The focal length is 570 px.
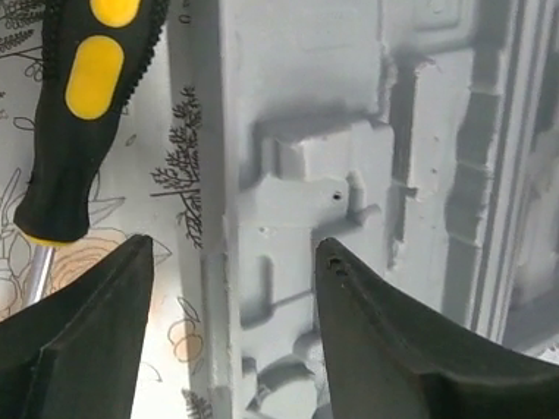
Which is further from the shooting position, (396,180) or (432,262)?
(432,262)

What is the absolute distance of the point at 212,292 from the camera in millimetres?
177

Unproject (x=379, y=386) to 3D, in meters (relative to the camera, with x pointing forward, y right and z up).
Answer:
(0.083, 0.014, -0.025)

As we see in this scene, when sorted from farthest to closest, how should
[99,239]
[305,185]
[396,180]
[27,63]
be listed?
[396,180], [305,185], [99,239], [27,63]

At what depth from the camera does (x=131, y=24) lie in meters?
0.119

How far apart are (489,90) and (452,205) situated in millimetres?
46

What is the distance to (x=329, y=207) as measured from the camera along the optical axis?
186mm

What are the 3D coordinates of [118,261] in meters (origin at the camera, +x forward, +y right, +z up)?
(0.122, -0.035, -0.011)

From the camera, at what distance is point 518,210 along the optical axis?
237mm

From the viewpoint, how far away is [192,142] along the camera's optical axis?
0.164 m

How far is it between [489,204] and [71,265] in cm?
15.7

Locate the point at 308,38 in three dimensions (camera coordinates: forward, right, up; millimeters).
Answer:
(168, 9, 51)

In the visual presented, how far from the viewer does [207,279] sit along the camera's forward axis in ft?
0.588

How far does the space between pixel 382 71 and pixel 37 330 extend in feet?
0.455

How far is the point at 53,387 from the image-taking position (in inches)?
2.81

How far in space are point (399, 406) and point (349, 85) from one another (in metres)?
0.126

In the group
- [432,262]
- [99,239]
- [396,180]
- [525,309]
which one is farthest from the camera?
[525,309]

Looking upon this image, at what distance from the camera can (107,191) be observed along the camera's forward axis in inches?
6.09

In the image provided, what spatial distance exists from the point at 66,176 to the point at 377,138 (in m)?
0.098

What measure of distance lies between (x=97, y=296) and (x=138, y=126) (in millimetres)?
66

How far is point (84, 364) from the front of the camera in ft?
0.279

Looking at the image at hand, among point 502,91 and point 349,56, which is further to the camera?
point 502,91

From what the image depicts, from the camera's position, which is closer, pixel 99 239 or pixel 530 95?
pixel 99 239
